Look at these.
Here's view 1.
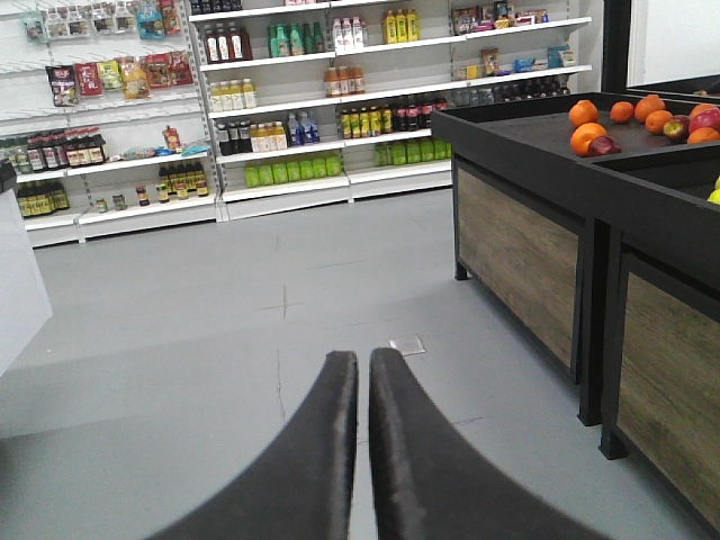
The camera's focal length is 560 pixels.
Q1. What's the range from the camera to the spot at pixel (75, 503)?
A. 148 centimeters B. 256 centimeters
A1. A

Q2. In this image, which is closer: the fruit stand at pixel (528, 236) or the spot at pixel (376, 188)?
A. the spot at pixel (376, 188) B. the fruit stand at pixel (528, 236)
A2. B

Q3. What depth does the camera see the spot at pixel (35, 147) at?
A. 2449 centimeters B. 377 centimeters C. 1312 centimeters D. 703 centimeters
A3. B

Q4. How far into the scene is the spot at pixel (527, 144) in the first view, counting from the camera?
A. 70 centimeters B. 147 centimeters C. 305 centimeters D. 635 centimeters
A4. B

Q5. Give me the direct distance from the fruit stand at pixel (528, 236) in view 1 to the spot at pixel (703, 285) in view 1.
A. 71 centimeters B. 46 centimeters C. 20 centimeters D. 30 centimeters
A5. A

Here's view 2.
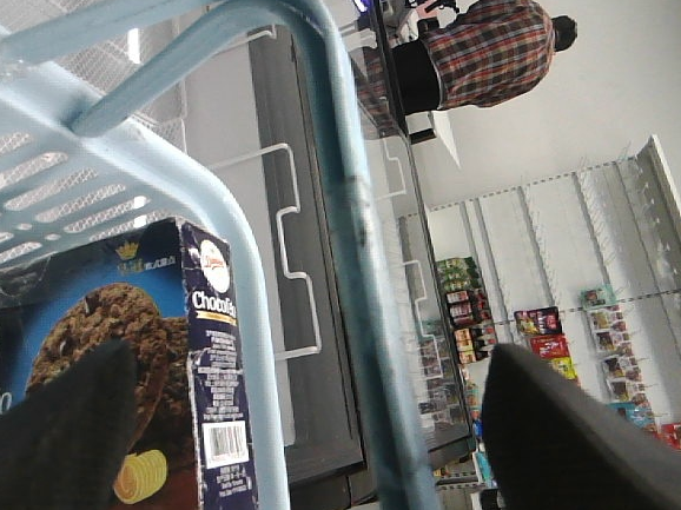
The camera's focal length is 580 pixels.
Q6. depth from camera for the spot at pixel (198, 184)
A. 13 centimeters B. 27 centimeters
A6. B

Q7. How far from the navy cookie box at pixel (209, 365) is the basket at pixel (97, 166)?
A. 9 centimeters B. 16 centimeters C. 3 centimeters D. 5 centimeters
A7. A

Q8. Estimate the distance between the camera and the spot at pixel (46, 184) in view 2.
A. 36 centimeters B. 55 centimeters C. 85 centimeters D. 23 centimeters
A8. D

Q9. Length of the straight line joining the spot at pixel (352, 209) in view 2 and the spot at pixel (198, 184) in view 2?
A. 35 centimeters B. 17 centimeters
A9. B

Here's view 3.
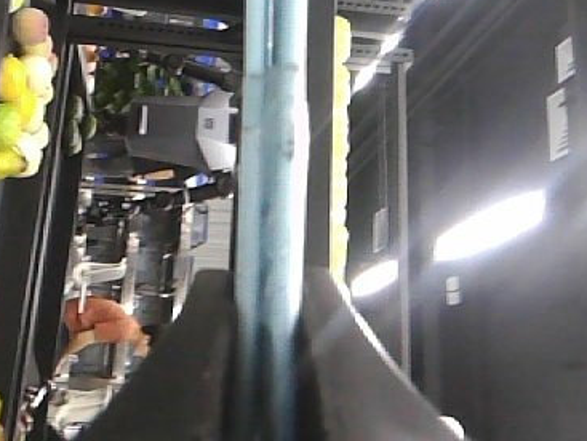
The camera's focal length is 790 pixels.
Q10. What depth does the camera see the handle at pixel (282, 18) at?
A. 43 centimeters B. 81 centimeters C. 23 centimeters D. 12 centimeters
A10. D

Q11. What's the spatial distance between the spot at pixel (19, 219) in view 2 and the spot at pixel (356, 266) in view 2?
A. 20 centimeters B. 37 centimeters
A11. A

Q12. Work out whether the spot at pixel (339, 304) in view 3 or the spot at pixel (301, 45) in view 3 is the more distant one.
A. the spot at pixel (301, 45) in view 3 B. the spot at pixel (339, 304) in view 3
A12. A

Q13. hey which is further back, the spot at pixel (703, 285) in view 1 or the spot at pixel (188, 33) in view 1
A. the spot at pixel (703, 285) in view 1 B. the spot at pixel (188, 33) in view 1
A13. B

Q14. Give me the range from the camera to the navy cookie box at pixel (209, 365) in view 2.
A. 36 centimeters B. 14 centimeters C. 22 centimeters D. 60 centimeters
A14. C

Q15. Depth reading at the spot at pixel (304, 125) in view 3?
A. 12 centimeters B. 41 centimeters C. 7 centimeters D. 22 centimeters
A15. A

